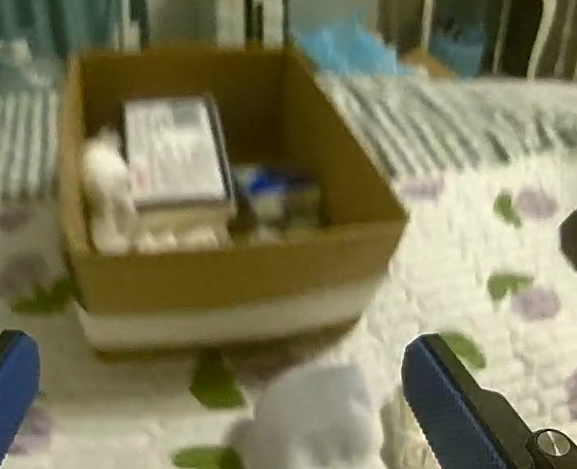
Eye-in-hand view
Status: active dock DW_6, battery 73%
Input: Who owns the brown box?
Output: I can't tell from the photo who owns it.
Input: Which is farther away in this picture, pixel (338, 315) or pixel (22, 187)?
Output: Pixel (22, 187) is deeper.
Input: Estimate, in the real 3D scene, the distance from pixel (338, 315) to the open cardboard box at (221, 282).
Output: They're about 8.2 centimetres apart.
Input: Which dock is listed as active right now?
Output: DW_6
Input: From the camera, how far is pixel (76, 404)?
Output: It's roughly 25.6 centimetres from the lens.
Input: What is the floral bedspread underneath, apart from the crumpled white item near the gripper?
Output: The cardboard box
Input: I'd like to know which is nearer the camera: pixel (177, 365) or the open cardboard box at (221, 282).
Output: The open cardboard box at (221, 282) is nearer.
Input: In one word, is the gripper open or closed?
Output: Open
